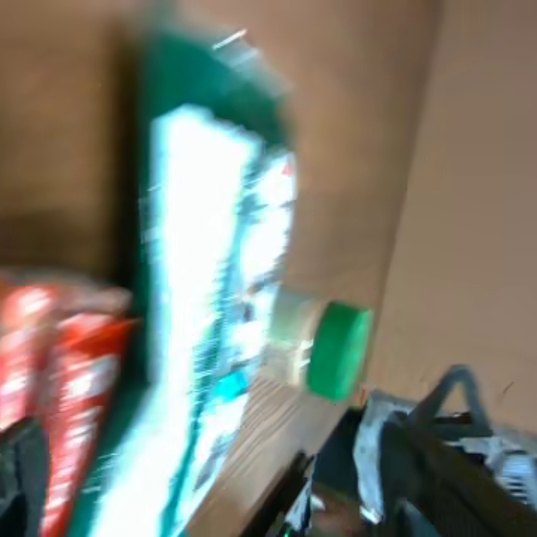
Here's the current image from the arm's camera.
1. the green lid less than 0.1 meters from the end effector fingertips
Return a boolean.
False
